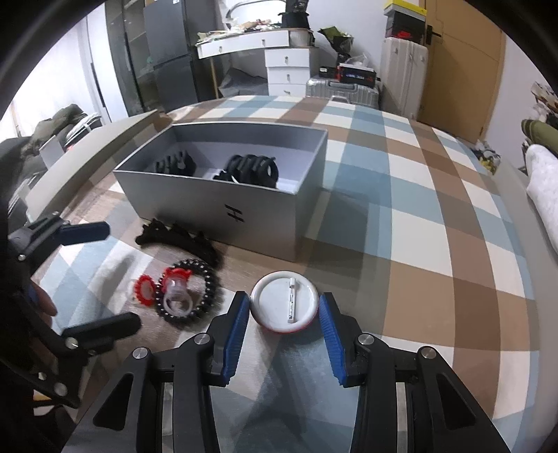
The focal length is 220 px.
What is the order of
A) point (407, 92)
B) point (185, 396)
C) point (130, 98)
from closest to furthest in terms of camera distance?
point (185, 396) → point (407, 92) → point (130, 98)

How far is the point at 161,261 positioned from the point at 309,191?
0.136 meters

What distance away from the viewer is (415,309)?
13.2 centimetres

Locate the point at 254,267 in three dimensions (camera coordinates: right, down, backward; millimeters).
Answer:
(-23, 19, -159)

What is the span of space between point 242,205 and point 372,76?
1.386 meters

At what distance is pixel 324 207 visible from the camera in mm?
197

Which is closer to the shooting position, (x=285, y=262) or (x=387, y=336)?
(x=387, y=336)

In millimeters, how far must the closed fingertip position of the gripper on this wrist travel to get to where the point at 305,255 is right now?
46

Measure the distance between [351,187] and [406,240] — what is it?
0.081m

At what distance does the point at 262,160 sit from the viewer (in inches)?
6.68

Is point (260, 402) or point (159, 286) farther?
point (159, 286)

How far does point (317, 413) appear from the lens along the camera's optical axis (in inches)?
3.74

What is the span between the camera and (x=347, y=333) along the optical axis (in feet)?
0.271

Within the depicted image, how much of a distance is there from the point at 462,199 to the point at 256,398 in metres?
0.310

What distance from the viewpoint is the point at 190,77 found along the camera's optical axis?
137.6 cm

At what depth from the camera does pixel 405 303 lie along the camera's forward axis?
135 mm

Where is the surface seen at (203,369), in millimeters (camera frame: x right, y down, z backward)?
(-30, 46, -64)

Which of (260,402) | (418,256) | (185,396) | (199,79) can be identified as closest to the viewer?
(185,396)

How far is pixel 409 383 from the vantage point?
6.0cm

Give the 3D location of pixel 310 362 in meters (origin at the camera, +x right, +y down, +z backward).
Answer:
(0.015, 0.073, -0.116)

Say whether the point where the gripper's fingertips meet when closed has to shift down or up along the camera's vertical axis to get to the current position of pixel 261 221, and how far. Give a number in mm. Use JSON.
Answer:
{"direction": "up", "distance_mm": 50}

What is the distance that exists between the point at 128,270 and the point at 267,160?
0.159m

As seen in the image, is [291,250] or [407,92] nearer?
[291,250]

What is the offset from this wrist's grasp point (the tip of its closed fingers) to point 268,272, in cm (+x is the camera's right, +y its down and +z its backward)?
(-1.3, -1.4, -2.7)

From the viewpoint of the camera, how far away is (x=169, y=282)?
13.1 cm

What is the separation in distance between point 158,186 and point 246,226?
0.259 feet

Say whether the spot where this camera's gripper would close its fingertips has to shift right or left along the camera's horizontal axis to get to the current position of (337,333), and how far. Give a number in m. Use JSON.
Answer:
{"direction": "right", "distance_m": 0.021}
